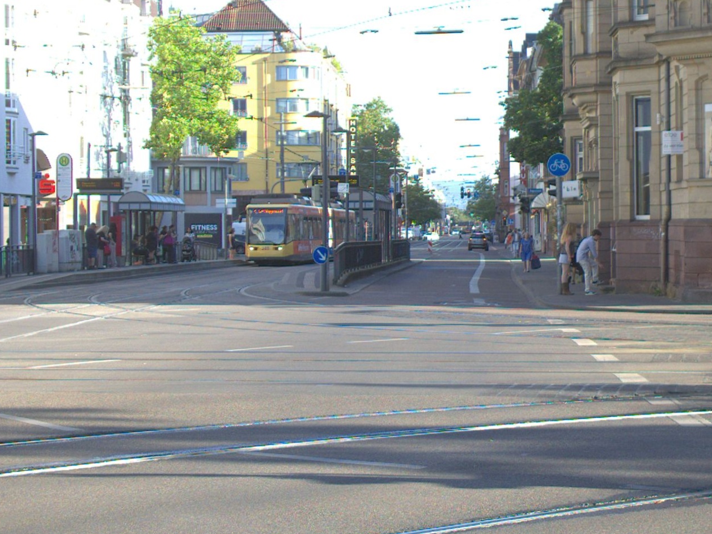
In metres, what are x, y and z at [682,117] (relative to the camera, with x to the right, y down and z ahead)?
(7.45, -3.41, 44.19)

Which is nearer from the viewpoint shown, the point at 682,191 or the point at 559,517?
the point at 559,517

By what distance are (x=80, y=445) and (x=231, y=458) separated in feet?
4.58

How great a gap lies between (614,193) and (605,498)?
145 feet

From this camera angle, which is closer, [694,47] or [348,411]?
[348,411]

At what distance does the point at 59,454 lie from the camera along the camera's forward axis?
13.2 m

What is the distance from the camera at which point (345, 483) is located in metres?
11.3

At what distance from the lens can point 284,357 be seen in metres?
22.6

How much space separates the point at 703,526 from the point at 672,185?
36.1 meters

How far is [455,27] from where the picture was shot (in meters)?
66.1

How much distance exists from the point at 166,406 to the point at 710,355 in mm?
8147

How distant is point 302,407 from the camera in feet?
53.4

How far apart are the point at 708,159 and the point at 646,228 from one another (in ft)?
20.3

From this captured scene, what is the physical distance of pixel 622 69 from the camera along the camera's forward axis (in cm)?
5360

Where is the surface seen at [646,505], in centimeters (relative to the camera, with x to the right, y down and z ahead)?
(158, 129, 1057)

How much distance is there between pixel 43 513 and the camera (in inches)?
401

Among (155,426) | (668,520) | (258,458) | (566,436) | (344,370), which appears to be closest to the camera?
(668,520)

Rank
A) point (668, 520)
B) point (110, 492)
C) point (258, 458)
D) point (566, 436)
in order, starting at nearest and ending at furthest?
point (668, 520) → point (110, 492) → point (258, 458) → point (566, 436)

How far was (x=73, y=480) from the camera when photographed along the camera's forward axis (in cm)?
1181

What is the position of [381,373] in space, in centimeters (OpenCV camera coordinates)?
(26, 110, 2008)

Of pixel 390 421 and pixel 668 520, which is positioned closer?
pixel 668 520

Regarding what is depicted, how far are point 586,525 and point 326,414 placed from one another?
597cm

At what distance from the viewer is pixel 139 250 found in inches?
2959
